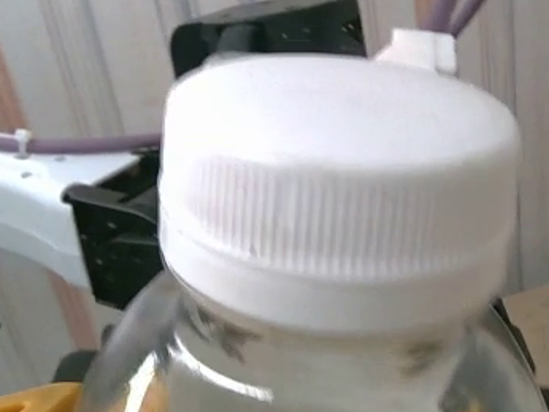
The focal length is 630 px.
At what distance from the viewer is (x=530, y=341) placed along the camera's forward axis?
2.586 ft

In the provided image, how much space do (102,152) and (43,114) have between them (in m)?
0.455

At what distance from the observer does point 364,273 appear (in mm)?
72

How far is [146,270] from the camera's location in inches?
10.55

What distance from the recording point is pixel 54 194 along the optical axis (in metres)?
0.295

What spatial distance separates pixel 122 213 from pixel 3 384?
268mm

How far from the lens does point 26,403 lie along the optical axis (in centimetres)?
8.8

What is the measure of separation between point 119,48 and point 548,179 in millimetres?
627

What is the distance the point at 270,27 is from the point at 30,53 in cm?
59.5

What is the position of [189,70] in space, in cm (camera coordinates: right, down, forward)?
(-3.1, -5.1, 23.5)

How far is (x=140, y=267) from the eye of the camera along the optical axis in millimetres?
270

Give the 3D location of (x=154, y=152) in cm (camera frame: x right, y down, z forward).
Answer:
(-6.1, -2.8, 32.7)

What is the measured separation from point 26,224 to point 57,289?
53.7 centimetres

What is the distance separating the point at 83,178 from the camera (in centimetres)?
30.3

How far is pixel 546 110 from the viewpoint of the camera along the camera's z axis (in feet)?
2.816

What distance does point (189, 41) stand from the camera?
0.230m

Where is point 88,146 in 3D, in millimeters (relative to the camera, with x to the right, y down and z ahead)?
(-97, -31, 336)

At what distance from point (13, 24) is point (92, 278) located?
0.510 meters

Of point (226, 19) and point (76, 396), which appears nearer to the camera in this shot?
point (76, 396)
